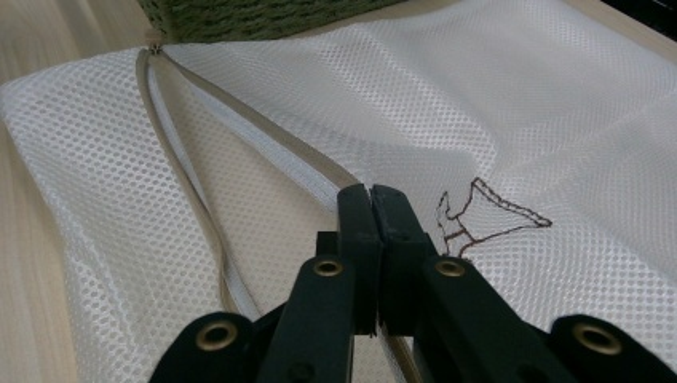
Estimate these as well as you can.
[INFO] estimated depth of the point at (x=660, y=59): 0.31 meters
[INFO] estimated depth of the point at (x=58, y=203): 0.17 meters
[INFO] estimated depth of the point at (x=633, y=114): 0.26 meters
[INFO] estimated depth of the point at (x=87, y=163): 0.18 meters
